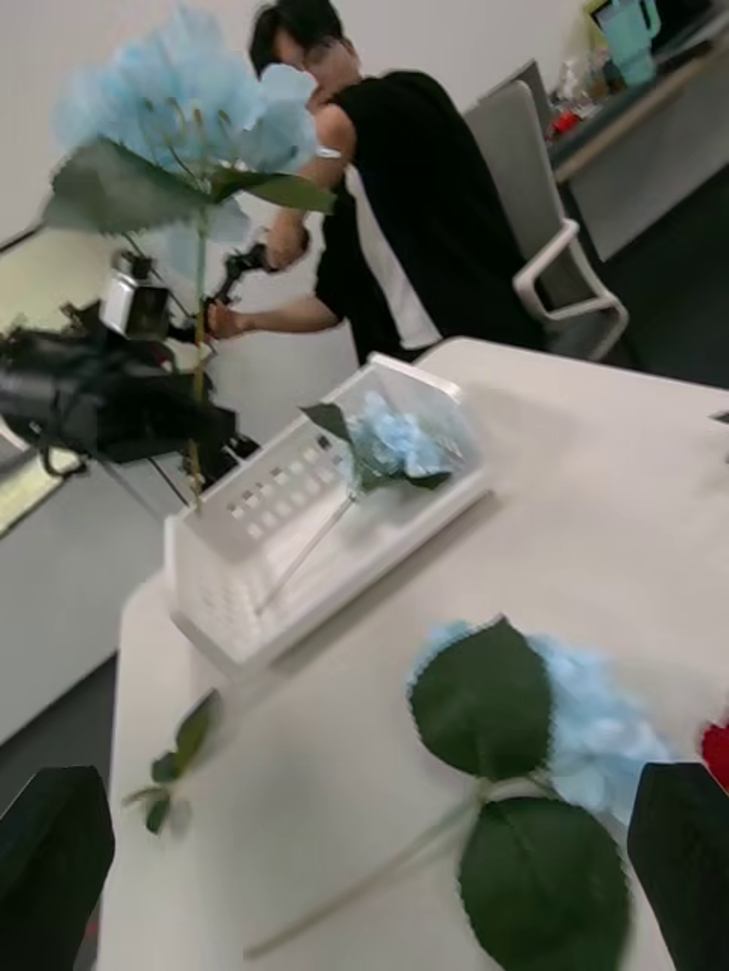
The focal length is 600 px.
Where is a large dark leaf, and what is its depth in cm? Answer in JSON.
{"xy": [527, 885], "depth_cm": 30.9}
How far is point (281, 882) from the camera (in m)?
0.432
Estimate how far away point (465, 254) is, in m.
1.206
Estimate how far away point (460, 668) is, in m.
0.359
